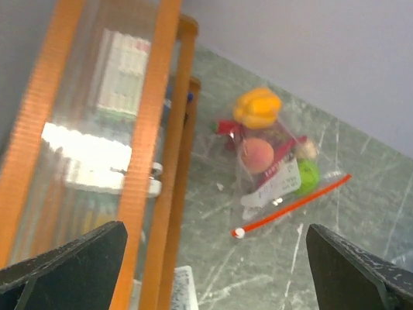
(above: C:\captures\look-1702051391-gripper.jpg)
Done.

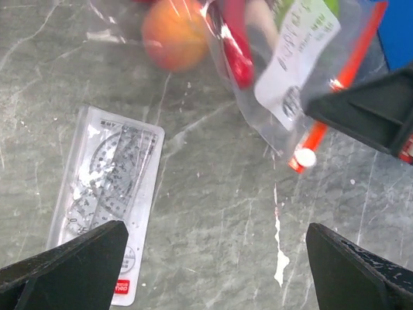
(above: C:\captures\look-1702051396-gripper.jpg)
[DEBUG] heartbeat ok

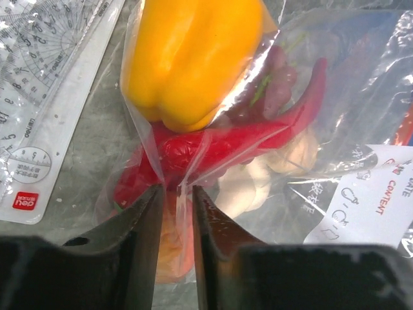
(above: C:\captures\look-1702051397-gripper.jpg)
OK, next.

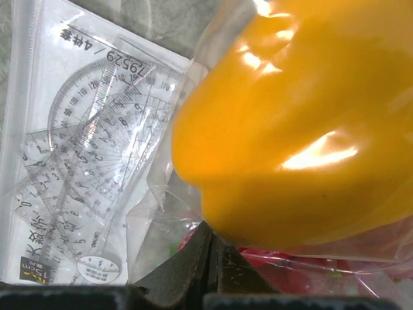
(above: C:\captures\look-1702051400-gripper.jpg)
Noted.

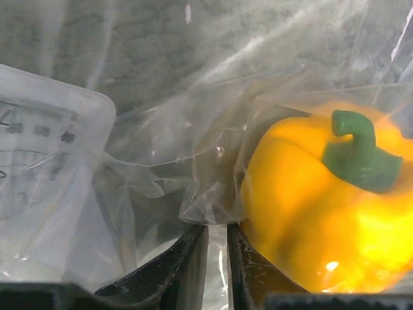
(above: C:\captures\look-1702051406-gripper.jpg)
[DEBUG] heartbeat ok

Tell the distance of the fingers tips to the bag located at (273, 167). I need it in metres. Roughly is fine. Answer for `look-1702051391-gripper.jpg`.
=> The fingertips are 0.45 m from the bag located at (273, 167).
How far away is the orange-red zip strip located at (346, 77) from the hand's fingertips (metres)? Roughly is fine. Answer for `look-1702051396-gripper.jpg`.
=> 0.20 m away.
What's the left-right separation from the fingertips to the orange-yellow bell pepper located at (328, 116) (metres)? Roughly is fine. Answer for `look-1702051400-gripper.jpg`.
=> Should be 0.03 m right.
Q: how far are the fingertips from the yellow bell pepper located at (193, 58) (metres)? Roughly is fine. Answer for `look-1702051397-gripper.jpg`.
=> 0.07 m, roughly.
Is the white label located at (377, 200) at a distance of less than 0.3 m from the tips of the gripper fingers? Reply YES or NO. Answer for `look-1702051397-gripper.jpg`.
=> YES
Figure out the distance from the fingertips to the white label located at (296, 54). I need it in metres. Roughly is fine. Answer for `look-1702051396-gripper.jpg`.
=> Something like 0.18 m.
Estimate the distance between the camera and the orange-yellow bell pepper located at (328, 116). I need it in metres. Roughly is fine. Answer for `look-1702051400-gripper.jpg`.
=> Looks like 0.09 m.
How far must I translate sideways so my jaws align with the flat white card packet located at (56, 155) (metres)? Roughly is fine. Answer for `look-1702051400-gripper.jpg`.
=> My estimate is 0.08 m left.
